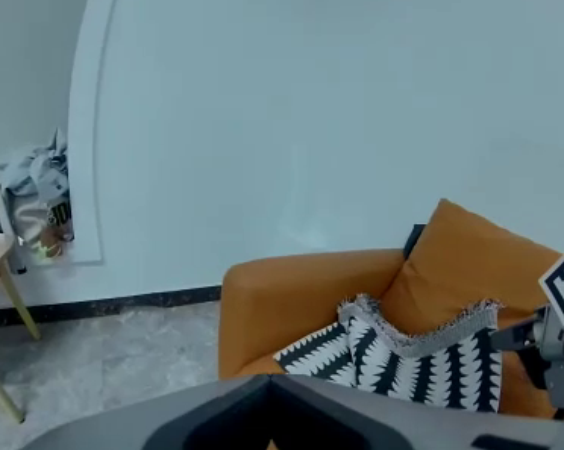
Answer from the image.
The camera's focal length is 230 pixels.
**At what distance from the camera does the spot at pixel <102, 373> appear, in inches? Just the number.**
21.9

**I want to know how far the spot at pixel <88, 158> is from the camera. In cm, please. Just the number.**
67.5

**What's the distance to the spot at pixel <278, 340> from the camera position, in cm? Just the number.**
42.3

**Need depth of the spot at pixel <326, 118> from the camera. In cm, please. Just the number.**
109.6

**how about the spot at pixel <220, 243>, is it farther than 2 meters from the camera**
no

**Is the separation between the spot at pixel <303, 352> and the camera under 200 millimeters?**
no

